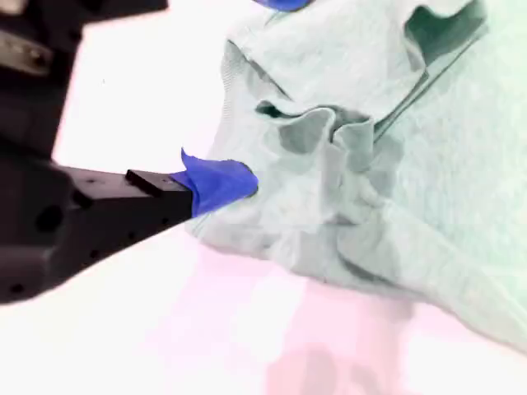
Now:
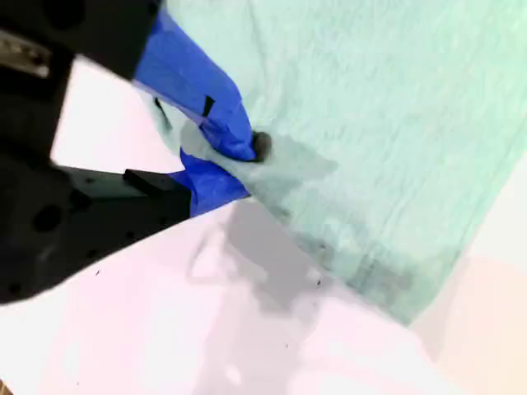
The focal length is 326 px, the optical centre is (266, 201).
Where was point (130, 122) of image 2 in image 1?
[314, 311]
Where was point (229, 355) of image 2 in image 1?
out of view
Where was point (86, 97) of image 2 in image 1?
[212, 264]
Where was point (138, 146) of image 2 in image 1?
[343, 357]
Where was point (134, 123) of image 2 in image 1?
[325, 313]
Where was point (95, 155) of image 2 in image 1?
[243, 357]
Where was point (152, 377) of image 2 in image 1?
out of view
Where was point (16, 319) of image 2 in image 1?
out of view
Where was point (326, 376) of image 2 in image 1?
out of view
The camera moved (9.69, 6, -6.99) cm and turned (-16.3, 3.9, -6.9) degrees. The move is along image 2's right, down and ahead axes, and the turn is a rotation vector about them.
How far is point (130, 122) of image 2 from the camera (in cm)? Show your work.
Match in image 1: (314, 311)
Lens distortion: small
Without the rotation = (314, 311) rotated by (16.3, -3.9, 6.9) degrees = (282, 217)
Disparity in x = 282 - 130 = 152 px
Pixels from centre = 282 - 266 = 16 px
Depth = (focal length * move right - pixels from centre * move ahead) / disparity = (326 * 9.69 - 16 * (-6.99)) / 152 = (3158.94 - (-111.84)) / 152 = 3270.78 / 152 = 21.5 cm
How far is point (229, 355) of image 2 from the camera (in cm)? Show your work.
Match in image 1: out of view, so can't triangulate
Depth by eye ~ 14.9 cm
